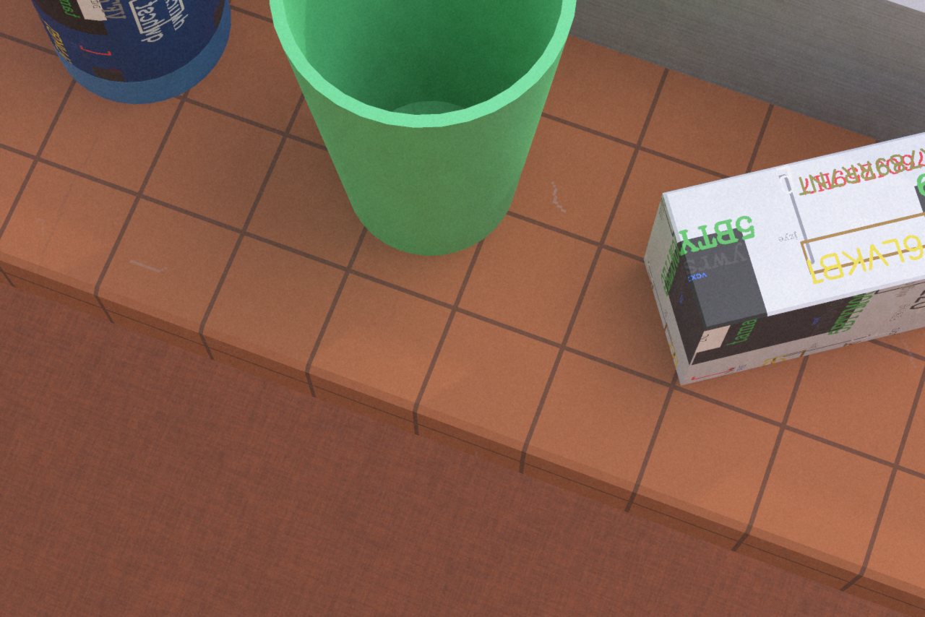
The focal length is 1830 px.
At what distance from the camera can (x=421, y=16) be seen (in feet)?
1.56

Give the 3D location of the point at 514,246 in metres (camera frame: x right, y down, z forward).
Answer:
(0.014, -0.017, 0.507)

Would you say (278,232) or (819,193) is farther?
(278,232)

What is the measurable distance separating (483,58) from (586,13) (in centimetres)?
4.1

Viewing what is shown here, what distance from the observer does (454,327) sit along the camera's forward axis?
50.0 centimetres

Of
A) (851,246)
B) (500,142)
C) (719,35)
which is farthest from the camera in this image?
(719,35)

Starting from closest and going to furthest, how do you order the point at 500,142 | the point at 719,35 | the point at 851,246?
1. the point at 500,142
2. the point at 851,246
3. the point at 719,35

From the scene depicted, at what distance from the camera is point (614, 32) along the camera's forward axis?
51.5 centimetres

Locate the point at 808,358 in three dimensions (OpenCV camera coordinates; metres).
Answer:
(0.094, 0.014, 0.497)

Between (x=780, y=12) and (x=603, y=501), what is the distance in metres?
0.14

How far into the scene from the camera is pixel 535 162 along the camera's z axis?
0.51 metres

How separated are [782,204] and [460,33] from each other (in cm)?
9.6

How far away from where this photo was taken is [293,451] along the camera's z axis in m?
1.39

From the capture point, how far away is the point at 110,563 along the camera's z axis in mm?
1360

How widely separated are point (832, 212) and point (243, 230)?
0.16 m

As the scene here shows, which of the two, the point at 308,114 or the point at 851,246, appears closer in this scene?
the point at 851,246

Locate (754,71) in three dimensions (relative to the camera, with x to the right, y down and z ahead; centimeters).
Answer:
(8.1, -6.6, 50.5)

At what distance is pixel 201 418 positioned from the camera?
1.39 meters

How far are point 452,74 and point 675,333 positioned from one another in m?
0.09

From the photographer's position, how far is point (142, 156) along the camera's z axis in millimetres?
515

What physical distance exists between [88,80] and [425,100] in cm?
9.4

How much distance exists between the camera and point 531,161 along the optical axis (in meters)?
0.52

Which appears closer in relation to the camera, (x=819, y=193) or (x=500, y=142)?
(x=500, y=142)
